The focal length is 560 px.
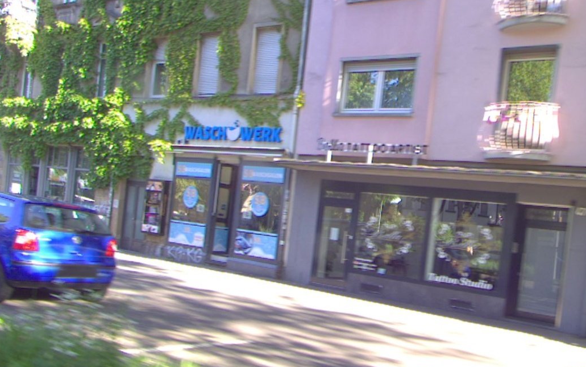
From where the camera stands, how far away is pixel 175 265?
17.0m

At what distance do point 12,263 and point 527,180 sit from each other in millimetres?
8937

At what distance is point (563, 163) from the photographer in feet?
36.1

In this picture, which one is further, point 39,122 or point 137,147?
point 39,122

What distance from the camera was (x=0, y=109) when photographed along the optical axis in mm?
26152

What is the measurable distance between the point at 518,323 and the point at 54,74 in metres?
20.2

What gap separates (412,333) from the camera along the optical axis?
9.17 meters

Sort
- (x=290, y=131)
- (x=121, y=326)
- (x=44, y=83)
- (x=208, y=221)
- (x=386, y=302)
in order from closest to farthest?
(x=121, y=326) → (x=386, y=302) → (x=290, y=131) → (x=208, y=221) → (x=44, y=83)

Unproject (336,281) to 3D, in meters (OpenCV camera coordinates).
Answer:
(1.25, 2.72, 16.14)

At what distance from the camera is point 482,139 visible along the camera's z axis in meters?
12.1

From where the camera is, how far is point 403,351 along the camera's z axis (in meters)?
7.66

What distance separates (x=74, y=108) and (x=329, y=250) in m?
12.0

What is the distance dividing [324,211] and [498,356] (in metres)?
7.59

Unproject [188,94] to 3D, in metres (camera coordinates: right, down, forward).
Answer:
(-3.16, -2.61, 18.92)

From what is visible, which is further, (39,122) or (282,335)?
(39,122)

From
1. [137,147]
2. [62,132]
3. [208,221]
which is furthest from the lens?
[62,132]

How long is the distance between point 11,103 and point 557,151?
72.8 feet

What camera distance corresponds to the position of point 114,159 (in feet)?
67.9

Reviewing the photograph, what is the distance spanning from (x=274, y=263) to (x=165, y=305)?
6.21 meters

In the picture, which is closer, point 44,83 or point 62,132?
point 62,132

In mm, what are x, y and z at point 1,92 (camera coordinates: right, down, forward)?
(-11883, -3500, 26536)

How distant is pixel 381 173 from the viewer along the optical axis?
1334cm

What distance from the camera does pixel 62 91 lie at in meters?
23.2
